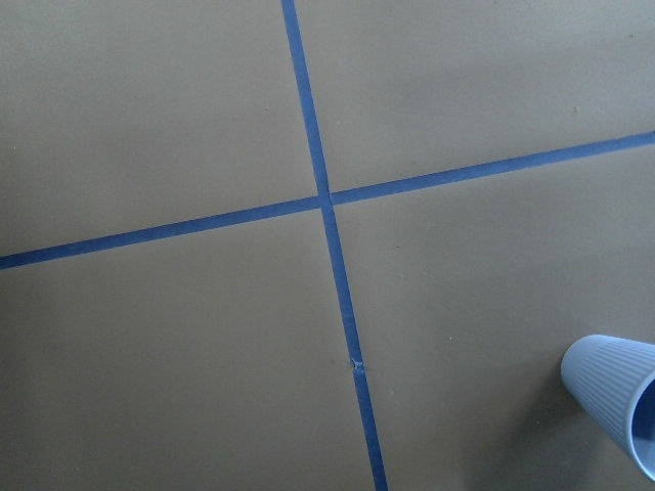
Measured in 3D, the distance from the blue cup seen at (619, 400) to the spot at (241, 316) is 0.267 meters.
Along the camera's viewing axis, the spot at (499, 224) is 0.377 meters out.
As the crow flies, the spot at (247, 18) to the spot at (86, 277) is 0.239 meters.
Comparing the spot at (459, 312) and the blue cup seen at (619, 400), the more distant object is the spot at (459, 312).
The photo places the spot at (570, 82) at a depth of 0.374 meters.
